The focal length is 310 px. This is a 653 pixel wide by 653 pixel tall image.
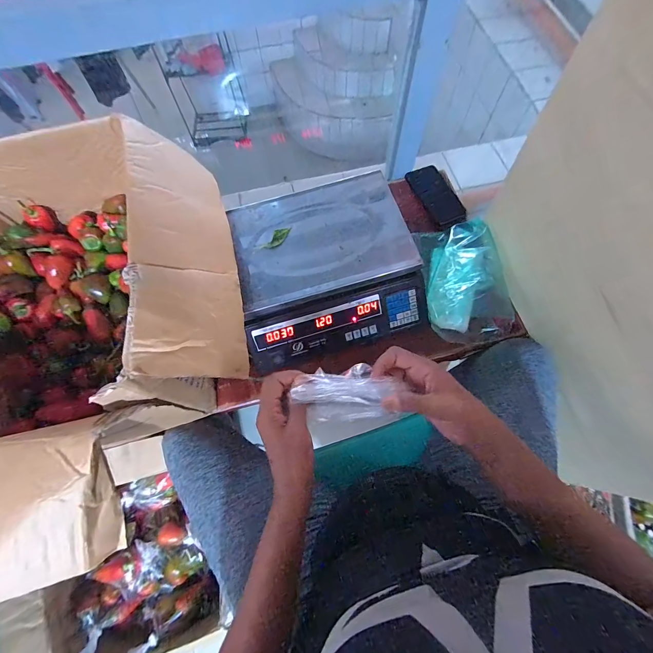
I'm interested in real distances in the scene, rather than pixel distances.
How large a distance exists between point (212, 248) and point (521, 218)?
0.515 metres

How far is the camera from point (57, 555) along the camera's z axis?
315 mm

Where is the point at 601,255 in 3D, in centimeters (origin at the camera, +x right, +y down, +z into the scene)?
(36.1, -9.3, 40.6)

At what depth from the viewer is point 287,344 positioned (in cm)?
56.9

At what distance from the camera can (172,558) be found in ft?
2.177

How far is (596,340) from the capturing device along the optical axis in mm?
451

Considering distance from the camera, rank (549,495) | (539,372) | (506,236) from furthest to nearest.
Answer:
(506,236) → (539,372) → (549,495)

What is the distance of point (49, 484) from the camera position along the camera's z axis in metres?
0.307

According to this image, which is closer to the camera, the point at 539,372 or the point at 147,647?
the point at 539,372

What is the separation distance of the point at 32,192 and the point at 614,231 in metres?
0.950

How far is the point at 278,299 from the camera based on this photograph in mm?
541

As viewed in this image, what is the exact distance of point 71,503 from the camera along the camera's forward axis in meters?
0.310

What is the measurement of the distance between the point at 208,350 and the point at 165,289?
0.094 meters

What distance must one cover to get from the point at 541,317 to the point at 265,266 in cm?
50.2

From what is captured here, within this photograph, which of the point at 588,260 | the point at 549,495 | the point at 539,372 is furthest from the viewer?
the point at 539,372

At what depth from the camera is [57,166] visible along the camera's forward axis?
0.564m

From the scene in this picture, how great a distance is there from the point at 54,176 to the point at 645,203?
35.60 inches

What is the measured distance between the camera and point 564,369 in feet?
1.729

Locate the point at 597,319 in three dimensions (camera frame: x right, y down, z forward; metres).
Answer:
(0.383, -0.011, 0.438)

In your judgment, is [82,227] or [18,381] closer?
[18,381]

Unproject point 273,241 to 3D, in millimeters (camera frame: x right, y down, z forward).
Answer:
(-96, -155, 566)

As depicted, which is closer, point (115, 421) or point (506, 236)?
point (115, 421)

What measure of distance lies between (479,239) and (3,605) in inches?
42.30
